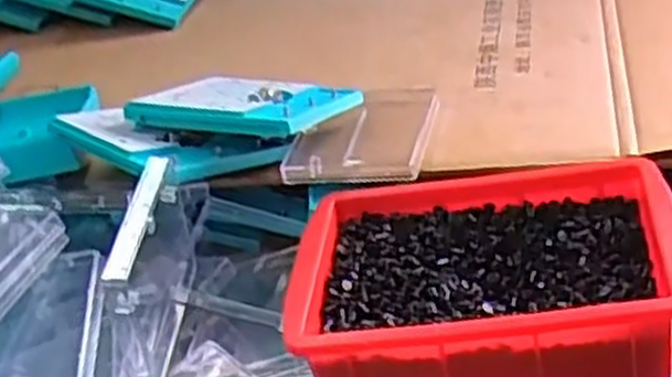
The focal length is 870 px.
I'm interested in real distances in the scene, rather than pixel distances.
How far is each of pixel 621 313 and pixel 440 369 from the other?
0.098 m

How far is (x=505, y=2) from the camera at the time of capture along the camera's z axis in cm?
72.0

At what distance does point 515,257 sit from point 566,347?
0.083 meters

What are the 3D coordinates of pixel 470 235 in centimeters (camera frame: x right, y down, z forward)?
(7.8, 2.7, 49.9)

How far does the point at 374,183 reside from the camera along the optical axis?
53.7 cm

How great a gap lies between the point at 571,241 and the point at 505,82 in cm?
17.5

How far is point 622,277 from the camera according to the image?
1.446ft

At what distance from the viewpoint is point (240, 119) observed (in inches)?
20.65

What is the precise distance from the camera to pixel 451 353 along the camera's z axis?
423 millimetres

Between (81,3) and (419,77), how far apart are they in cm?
32.5

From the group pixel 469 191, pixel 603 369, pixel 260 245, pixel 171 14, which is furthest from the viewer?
pixel 171 14

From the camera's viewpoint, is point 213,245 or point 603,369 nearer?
point 603,369

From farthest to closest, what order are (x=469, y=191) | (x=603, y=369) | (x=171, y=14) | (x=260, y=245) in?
(x=171, y=14), (x=260, y=245), (x=469, y=191), (x=603, y=369)

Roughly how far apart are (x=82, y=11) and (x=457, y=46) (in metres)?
0.331

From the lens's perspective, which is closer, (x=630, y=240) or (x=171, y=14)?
(x=630, y=240)

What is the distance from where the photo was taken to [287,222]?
55.8 cm

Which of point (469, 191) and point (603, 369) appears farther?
point (469, 191)

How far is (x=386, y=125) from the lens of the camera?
0.597 m

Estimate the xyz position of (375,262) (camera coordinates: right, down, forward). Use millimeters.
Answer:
(23, 42, 489)

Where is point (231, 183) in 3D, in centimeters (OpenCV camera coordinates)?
(-6.3, -0.2, 56.7)

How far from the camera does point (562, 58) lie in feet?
2.064

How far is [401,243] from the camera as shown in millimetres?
500

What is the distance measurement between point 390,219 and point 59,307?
189 mm
